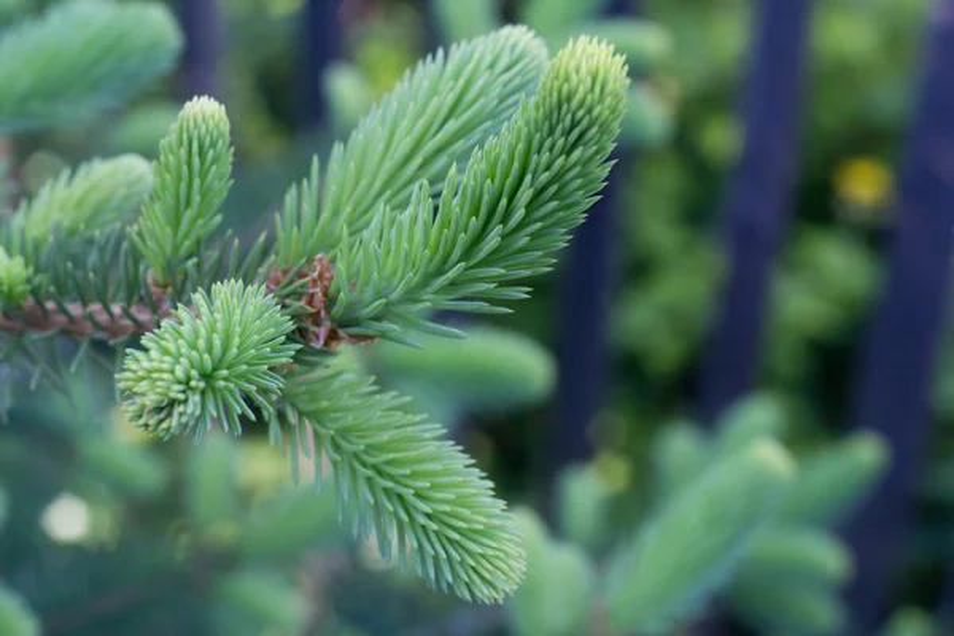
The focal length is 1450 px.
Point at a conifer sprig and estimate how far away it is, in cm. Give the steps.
Pixel: (490, 205)
Opposite edges: (350, 333), (627, 81)
Size in the image = sqrt((627 - 350)**2 + (333 - 81)**2) = 374 px
Real size ~ 5.9 cm
Depth = focal length * real size / size in the image = 1450 * 5.9 / 374 = 22.9 cm
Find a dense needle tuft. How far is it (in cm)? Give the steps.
Pixel: (409, 485)
Opposite edges: (304, 377), (511, 590)
Size in the image = sqrt((511 - 304)**2 + (590 - 377)**2) = 297 px
Real size ~ 4.9 cm
Depth = focal length * real size / size in the image = 1450 * 4.9 / 297 = 23.9 cm
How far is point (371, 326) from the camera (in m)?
0.24
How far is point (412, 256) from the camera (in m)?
0.23
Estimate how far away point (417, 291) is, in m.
0.24
